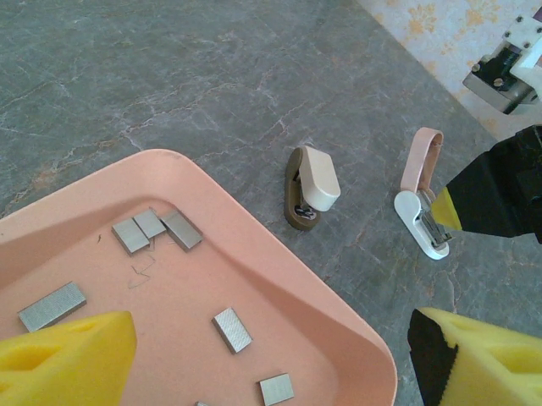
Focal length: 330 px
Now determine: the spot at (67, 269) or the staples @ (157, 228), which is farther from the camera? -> The staples @ (157, 228)
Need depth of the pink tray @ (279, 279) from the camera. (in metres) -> Around 0.193 m
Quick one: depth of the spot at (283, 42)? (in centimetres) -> Around 40.2 cm
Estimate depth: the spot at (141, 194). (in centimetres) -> Around 20.3 cm
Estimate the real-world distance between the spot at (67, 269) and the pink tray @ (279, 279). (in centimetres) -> Around 11.4 cm
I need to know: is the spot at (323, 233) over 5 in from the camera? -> Yep
